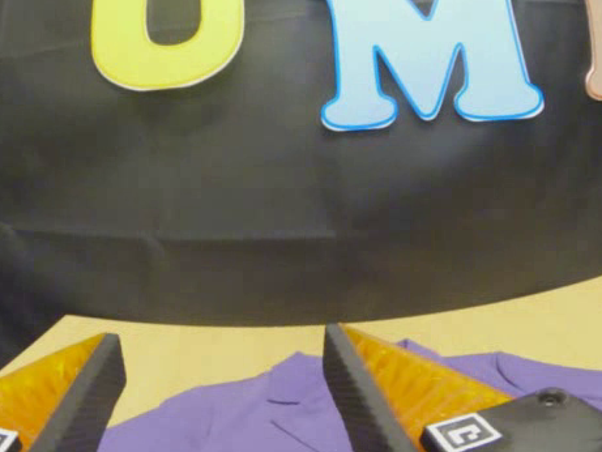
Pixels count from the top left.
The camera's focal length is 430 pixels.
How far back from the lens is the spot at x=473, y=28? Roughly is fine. 64 centimeters
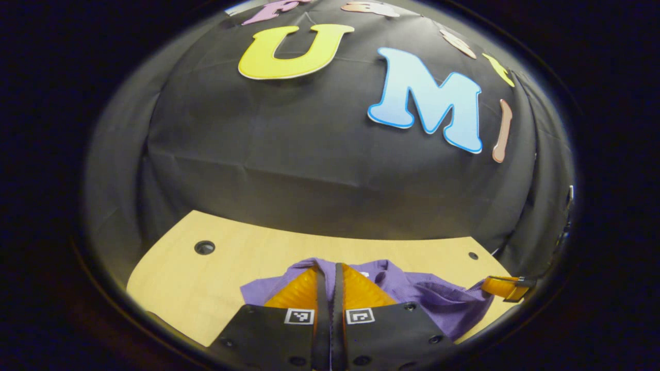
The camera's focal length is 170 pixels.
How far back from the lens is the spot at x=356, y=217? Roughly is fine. 50 centimeters
